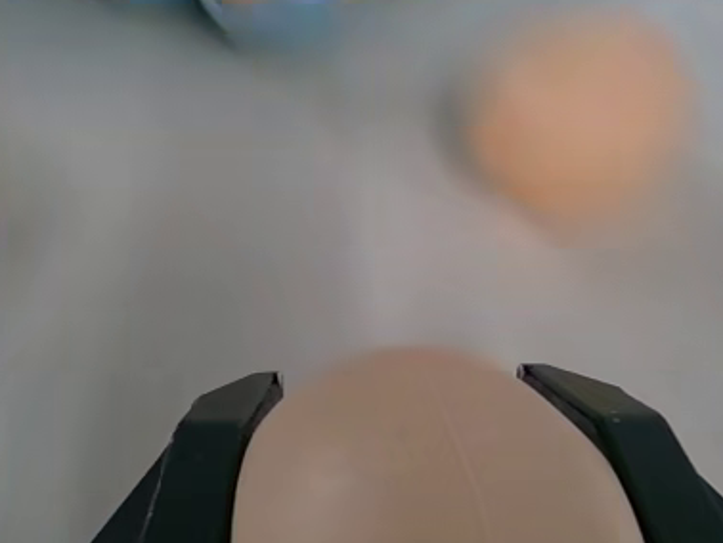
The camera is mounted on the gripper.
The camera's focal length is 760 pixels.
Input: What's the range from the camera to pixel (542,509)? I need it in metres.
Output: approx. 0.061 m
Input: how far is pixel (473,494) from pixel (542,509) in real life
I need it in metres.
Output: approx. 0.006 m
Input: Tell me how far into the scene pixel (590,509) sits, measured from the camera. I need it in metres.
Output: approx. 0.062 m
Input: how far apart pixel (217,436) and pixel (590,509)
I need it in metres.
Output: approx. 0.035 m
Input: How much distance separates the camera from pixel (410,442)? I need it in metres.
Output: approx. 0.065 m
